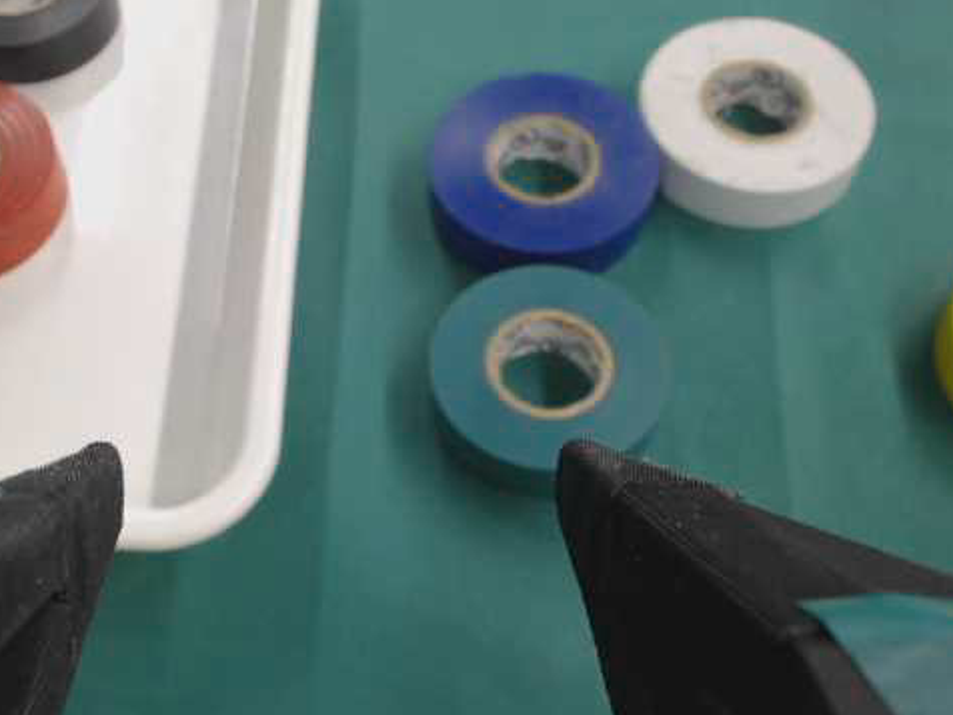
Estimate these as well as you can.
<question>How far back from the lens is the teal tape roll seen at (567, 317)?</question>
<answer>15.1 in</answer>
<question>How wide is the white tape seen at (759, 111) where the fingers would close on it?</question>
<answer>2.9 in</answer>
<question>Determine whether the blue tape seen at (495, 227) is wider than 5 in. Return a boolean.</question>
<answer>False</answer>
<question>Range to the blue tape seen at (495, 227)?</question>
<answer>15.7 in</answer>
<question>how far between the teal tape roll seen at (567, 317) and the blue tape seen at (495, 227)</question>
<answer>1.5 in</answer>
